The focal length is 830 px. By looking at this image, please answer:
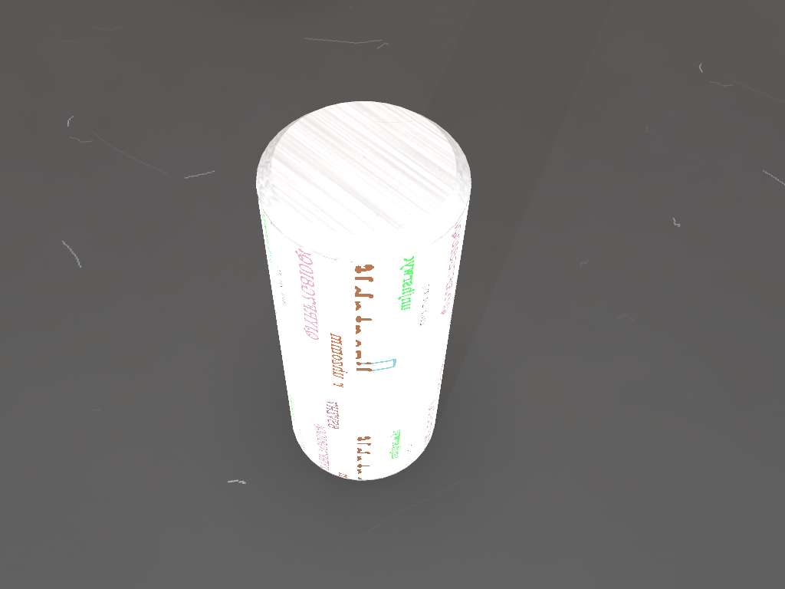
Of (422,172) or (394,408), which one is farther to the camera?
(394,408)

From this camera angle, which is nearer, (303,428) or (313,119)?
(313,119)

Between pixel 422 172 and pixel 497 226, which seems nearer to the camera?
pixel 422 172

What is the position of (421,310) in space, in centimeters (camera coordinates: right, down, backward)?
(0.7, 0.4, -21.4)

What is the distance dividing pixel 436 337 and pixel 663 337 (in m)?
0.140

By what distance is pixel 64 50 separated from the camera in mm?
428

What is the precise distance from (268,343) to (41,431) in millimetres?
89

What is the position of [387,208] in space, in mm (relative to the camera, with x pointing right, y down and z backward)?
(-1, -20, -193)

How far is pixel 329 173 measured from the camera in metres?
0.199

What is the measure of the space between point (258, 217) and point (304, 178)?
0.172 meters

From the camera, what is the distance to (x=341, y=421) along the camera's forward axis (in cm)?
25.6

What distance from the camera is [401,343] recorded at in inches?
8.75

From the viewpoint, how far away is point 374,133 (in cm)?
20.8

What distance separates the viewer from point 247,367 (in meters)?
0.322

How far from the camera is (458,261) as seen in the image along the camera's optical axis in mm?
218

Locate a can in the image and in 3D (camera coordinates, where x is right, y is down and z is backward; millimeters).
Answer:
[363,278], at (-7, -4, -195)

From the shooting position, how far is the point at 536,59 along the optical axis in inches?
17.12

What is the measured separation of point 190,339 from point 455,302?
0.354 feet
